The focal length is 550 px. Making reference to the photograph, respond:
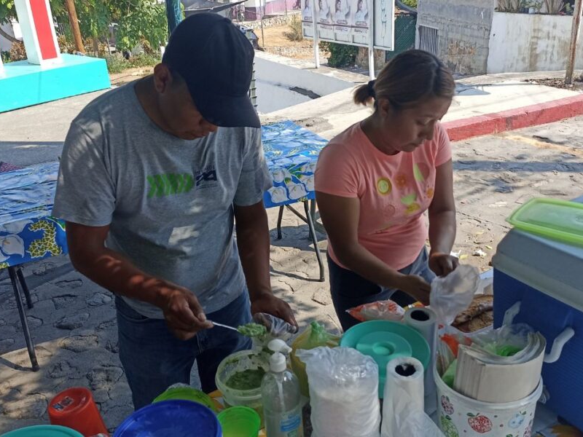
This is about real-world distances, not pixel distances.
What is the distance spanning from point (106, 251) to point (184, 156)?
1.12ft

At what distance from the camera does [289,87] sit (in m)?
13.4

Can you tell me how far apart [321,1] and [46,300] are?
8458 mm

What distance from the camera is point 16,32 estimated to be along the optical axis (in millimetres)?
17726

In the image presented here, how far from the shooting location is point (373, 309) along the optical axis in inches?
64.7

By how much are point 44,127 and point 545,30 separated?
884 centimetres

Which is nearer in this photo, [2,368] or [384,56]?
[2,368]

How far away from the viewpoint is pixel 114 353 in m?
3.43

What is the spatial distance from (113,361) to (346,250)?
210 centimetres

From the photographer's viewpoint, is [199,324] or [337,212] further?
[337,212]

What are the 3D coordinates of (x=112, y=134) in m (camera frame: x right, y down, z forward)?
(-0.47, -0.22, 1.43)

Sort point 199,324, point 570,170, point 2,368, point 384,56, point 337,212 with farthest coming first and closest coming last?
point 384,56, point 570,170, point 2,368, point 337,212, point 199,324

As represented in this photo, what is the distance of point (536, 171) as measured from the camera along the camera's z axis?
5892mm

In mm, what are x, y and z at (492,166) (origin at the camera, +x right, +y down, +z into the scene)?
(2262, -585, 6175)

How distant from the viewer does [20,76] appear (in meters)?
10.0

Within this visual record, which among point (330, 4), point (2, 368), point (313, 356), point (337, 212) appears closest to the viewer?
point (313, 356)

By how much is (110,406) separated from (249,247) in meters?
1.66

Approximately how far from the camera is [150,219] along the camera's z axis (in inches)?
61.3

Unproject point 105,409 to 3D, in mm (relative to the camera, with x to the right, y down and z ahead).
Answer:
(-1009, 1037, 2965)

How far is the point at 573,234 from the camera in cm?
132

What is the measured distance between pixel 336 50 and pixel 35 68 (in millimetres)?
7435

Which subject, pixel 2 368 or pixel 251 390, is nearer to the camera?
pixel 251 390

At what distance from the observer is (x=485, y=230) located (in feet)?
15.4
